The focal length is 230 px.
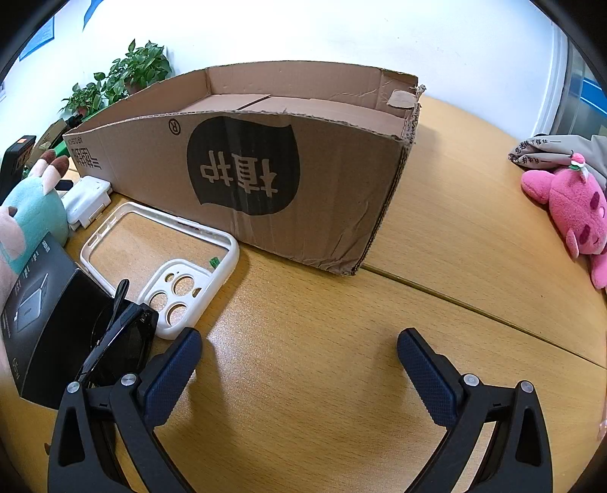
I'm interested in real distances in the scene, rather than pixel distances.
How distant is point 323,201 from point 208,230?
3.55 inches

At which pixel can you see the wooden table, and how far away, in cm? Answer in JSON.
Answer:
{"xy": [474, 234], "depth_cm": 15.1}

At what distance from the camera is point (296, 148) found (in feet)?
0.271

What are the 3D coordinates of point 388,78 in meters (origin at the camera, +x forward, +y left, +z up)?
(0.266, -0.141, 0.292)

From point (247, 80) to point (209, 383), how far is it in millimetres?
510

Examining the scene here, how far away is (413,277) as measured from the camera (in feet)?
0.415

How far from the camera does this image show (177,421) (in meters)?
0.086

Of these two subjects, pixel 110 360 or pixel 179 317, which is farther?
pixel 179 317

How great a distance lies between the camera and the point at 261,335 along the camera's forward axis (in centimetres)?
11.1

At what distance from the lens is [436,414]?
0.199ft

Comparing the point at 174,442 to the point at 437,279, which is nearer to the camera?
the point at 174,442

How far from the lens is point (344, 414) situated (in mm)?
90

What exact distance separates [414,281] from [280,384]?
9.3cm

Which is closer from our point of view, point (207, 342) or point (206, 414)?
point (206, 414)

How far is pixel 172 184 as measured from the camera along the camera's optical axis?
5.35 inches

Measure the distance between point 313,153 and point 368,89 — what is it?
0.341m

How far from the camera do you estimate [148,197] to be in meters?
0.166

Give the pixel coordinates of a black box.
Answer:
[41, 318]

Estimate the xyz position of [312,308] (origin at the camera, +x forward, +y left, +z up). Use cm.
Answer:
(11.8, -0.6, -2.4)
